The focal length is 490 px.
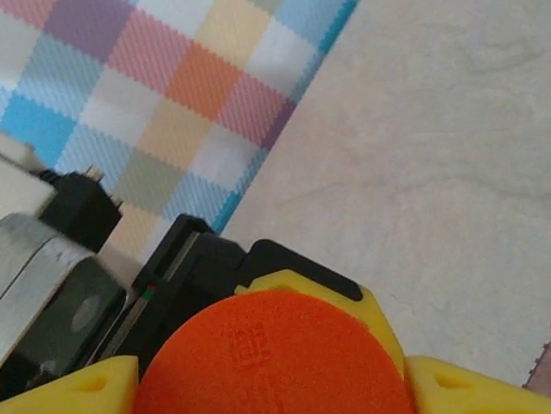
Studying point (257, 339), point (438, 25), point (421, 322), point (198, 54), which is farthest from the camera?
point (198, 54)

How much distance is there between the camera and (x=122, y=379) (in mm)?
82

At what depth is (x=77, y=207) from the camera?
0.393 ft

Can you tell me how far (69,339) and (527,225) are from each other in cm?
34.1

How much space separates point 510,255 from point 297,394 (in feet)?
1.091

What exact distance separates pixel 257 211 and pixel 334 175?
0.152 metres

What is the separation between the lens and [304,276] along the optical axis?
162mm

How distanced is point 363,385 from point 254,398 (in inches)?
0.69

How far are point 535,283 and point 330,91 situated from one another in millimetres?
383

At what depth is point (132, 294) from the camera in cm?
17.2

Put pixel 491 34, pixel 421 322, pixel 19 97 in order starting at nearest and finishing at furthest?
1. pixel 421 322
2. pixel 491 34
3. pixel 19 97

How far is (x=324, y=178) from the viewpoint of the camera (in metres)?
0.587

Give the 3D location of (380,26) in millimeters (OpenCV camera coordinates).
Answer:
(131, -224, 610)

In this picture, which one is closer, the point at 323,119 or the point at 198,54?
the point at 323,119

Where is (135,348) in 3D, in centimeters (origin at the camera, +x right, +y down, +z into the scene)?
(-4.6, 4.6, 15.8)

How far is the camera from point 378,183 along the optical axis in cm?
50.8

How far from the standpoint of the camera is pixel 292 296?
8.6 centimetres

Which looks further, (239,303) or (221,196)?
(221,196)

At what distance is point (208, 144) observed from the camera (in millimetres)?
754

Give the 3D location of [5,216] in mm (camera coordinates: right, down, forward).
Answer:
(-62, 2, 110)

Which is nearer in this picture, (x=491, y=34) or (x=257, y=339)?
(x=257, y=339)

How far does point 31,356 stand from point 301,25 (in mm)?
699

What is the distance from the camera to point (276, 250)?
0.168 m
